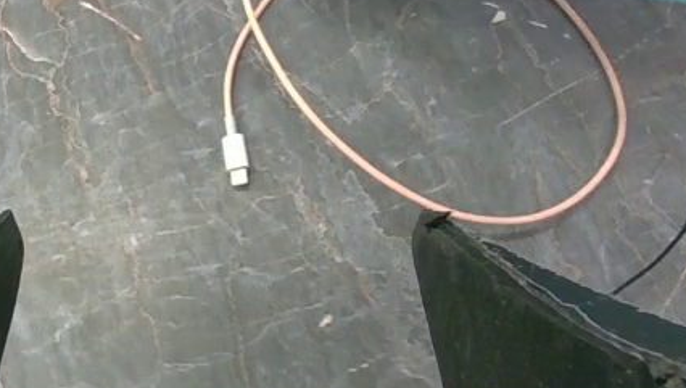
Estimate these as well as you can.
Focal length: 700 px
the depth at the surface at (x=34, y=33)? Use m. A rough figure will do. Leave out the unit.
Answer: 0.28
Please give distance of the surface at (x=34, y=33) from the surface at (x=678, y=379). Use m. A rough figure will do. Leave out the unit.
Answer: 0.28
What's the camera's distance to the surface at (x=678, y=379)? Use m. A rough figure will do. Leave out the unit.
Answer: 0.07
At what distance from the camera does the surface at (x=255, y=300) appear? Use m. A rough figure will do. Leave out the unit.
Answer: 0.26
